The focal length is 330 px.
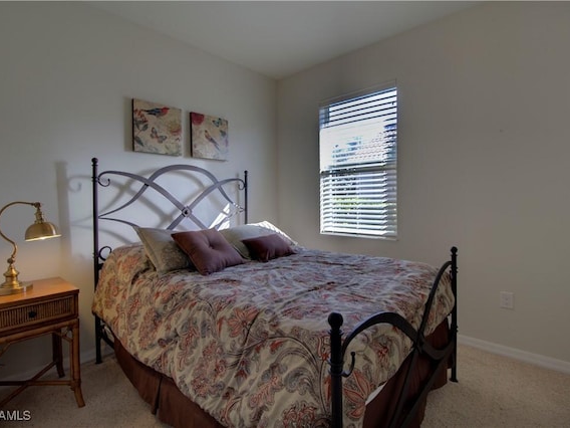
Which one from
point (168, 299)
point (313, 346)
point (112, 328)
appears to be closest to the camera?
point (313, 346)

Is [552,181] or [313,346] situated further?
[552,181]

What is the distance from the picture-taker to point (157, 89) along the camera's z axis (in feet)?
9.39

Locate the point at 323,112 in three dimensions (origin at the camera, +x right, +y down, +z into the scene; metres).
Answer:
(0.42, -1.11, 3.59)

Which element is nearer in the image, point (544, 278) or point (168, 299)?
point (168, 299)

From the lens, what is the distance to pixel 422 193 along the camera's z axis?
2886 millimetres

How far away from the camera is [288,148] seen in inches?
154

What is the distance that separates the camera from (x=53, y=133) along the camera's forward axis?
7.56 feet

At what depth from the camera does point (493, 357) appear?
8.20 feet

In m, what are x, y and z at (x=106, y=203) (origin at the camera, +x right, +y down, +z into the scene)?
(-1.39, -0.08, 2.57)

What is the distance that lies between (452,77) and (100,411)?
338cm

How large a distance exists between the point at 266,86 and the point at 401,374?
11.0 ft

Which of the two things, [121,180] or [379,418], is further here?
[121,180]

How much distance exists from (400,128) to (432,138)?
11.8 inches

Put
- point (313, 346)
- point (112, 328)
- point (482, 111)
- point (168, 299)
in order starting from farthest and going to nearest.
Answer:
point (482, 111), point (112, 328), point (168, 299), point (313, 346)

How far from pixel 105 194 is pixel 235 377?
1.93 metres

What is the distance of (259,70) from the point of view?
373 cm

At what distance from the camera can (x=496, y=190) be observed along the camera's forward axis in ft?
8.25

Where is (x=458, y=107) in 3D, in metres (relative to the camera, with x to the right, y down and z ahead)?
(1.40, -0.86, 2.67)

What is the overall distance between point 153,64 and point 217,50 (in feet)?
2.24

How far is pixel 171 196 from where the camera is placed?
294 cm

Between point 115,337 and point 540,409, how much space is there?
258cm

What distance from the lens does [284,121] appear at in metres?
3.95
